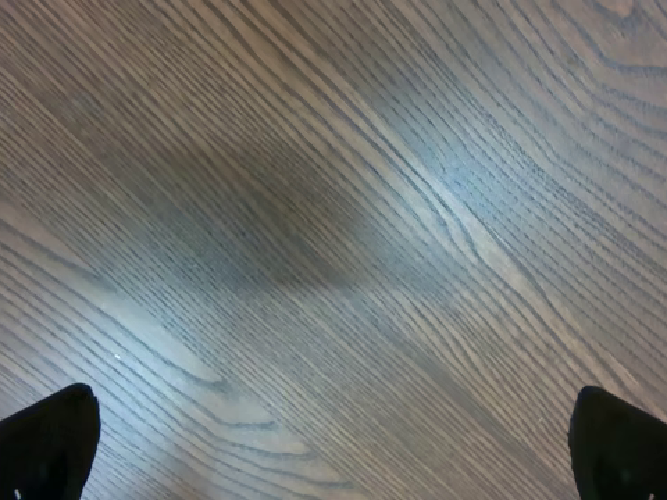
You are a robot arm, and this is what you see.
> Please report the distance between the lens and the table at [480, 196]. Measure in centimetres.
~23.4 centimetres
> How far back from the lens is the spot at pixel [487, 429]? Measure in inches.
~10.5 inches
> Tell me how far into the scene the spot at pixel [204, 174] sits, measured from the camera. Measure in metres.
~0.227 metres
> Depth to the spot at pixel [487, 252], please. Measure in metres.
~0.241 metres
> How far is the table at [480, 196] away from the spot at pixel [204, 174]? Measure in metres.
~0.141 metres
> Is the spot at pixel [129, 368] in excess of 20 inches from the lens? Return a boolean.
false
